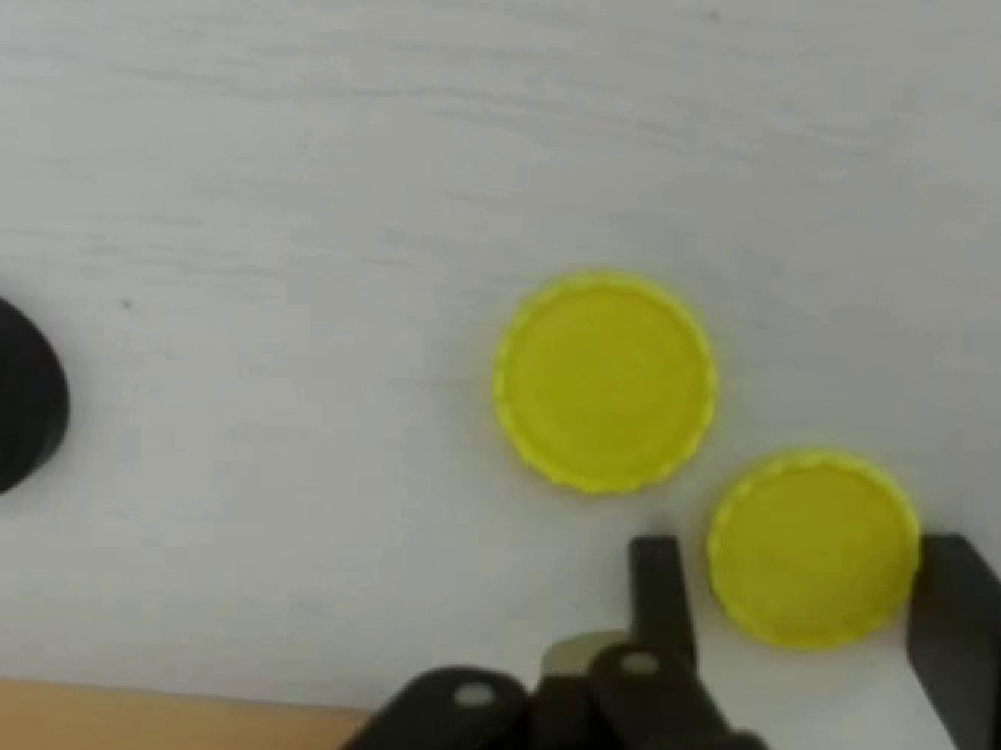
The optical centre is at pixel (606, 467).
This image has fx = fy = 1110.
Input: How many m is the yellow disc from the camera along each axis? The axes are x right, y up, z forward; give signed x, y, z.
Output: (0.030, -0.011, 0.162)
